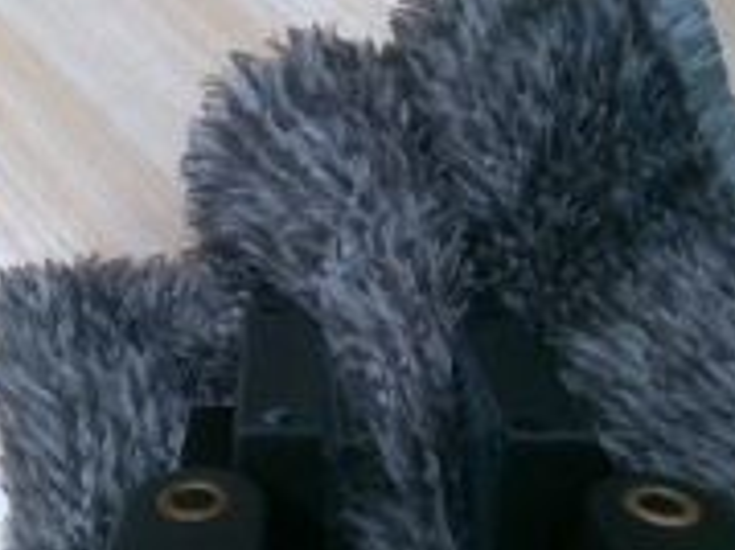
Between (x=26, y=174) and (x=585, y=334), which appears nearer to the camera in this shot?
(x=585, y=334)

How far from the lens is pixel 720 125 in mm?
97

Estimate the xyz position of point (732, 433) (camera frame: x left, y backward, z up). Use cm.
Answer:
(-3.5, -9.0, -1.6)

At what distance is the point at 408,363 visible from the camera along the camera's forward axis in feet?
0.27

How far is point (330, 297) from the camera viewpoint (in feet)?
0.28

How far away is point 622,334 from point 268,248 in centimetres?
3.7

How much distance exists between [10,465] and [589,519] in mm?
57

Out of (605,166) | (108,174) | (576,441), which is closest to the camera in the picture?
(576,441)

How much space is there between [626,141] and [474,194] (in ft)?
0.06

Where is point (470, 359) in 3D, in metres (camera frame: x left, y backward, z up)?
(-0.009, -0.082, -0.008)

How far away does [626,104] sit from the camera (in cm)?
9.4

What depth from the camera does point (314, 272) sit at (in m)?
0.09

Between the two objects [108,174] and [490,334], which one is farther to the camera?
[108,174]

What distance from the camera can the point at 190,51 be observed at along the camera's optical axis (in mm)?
142

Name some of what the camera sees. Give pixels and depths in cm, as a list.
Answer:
- grey fuzzy cloth (650,248): 9.6 cm

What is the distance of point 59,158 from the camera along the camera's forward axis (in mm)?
135

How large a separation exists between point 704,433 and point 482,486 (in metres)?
0.03

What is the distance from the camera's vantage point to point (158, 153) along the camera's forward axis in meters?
0.14
